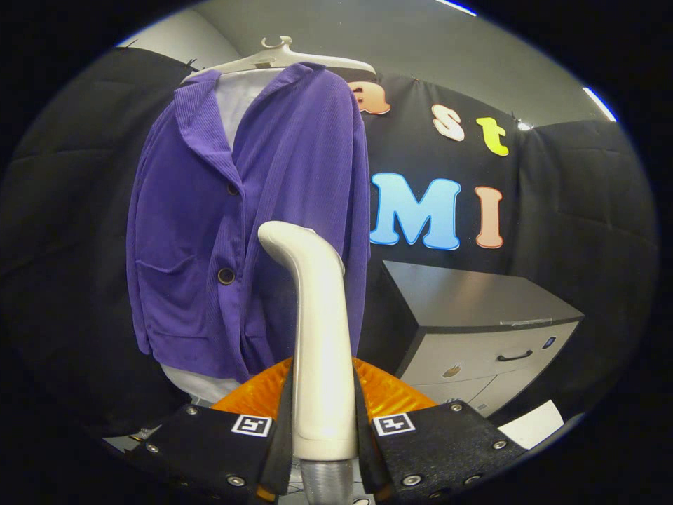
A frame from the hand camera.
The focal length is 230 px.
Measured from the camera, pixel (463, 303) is 0.355 metres away.
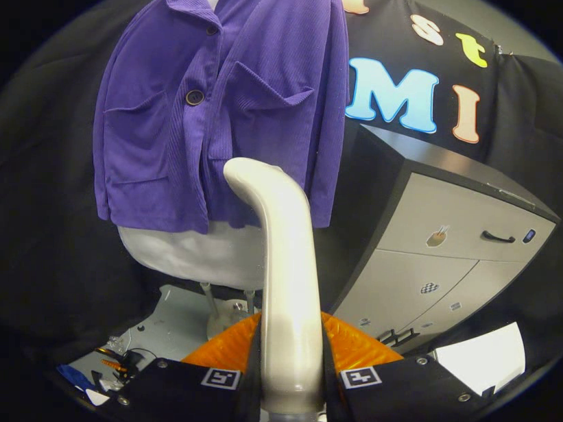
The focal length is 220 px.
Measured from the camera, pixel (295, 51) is 0.206 metres away.
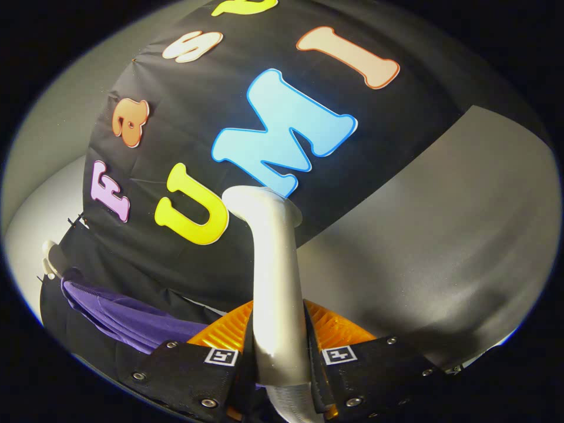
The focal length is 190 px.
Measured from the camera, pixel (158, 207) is 0.692 metres away.
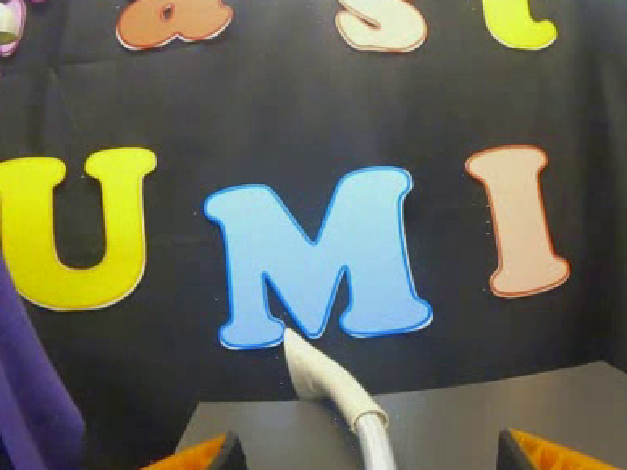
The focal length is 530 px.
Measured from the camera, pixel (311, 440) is 0.491 metres away.
